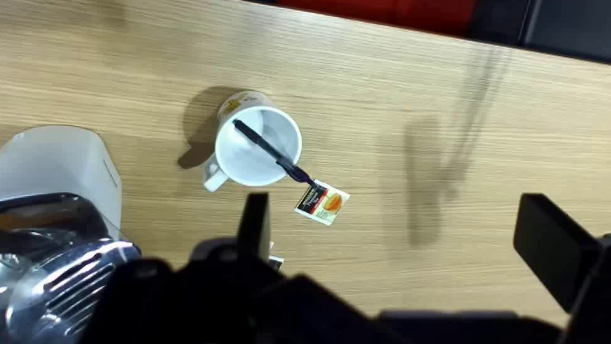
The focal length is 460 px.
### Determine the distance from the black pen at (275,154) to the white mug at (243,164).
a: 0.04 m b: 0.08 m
a

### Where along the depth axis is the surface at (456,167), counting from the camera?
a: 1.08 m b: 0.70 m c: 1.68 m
b

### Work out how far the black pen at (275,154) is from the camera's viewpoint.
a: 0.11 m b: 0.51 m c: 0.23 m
b

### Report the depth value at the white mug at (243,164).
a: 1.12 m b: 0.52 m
b

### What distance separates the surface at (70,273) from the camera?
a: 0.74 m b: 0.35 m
b

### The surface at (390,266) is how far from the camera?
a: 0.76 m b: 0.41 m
a

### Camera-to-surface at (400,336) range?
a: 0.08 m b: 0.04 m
a

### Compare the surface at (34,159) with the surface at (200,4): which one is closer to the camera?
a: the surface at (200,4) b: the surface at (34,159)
b

